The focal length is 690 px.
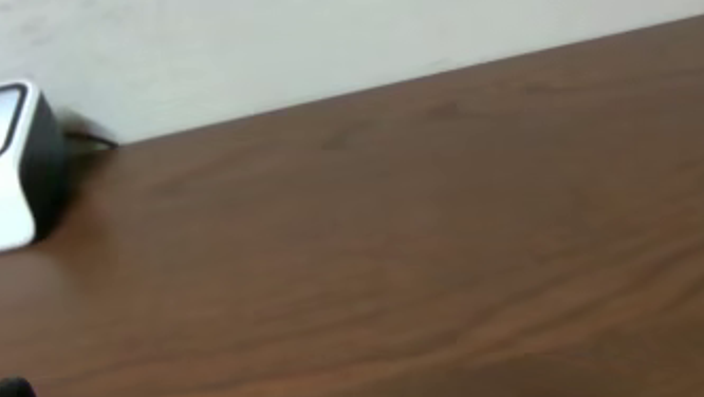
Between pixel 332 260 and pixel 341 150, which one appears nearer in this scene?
pixel 332 260

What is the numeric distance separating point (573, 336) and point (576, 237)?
0.247ft

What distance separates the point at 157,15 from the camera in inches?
21.70

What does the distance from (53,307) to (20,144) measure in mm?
126

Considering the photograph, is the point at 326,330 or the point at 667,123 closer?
the point at 326,330

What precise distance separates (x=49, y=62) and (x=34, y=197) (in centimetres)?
13.7

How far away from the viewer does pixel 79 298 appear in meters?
0.427

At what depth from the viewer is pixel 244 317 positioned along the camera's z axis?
0.374 meters

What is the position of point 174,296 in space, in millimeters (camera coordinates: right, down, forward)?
(-103, 57, 406)

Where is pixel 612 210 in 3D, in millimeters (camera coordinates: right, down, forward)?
(147, 7, 380)

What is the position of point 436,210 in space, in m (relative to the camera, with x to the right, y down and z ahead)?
(0.052, 0.007, 0.419)

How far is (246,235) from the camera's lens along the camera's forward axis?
44.4 cm

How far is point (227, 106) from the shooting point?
0.595m

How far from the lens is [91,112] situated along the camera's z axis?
0.591 meters

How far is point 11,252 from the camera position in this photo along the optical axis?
1.627 feet

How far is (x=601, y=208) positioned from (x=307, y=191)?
19.4 cm

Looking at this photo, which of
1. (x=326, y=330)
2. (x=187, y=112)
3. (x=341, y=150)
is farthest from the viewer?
(x=187, y=112)

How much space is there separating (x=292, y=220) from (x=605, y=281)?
0.656 ft

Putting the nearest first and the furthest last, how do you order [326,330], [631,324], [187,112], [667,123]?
1. [631,324]
2. [326,330]
3. [667,123]
4. [187,112]

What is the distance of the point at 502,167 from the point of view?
442 millimetres

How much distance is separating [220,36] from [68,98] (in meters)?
0.141

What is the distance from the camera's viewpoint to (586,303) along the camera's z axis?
32.4 centimetres

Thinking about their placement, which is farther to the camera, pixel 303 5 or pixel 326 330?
pixel 303 5
